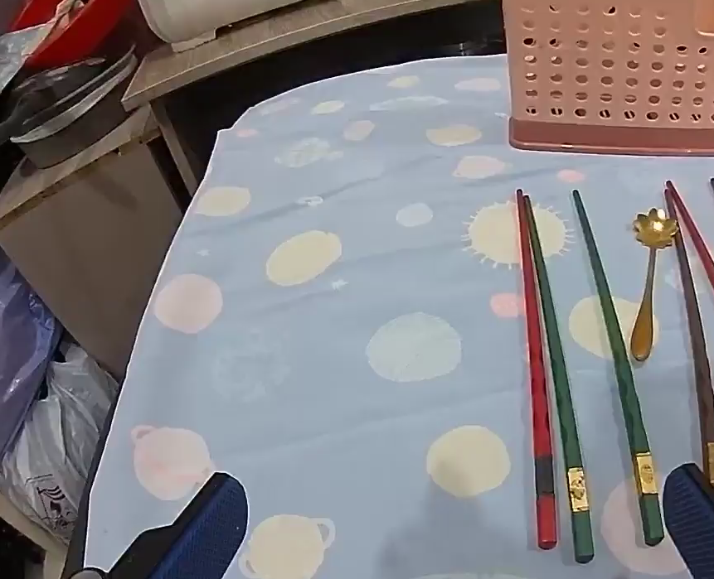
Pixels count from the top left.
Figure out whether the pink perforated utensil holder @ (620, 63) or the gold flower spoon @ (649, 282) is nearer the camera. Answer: The gold flower spoon
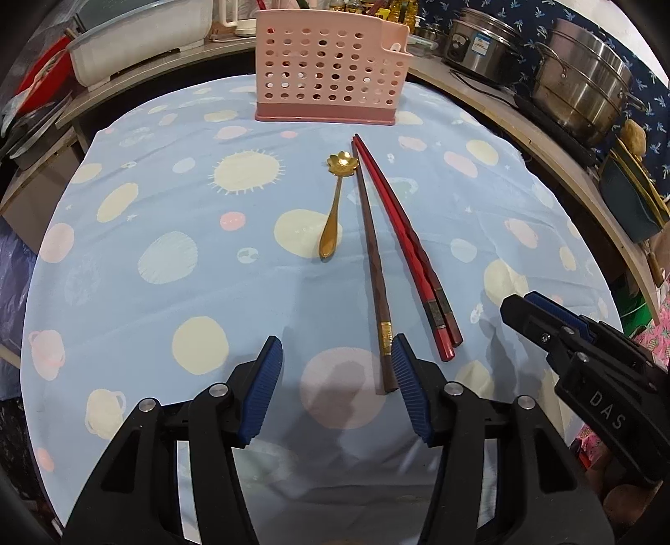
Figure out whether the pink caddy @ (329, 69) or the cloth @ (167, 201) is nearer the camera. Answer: The cloth
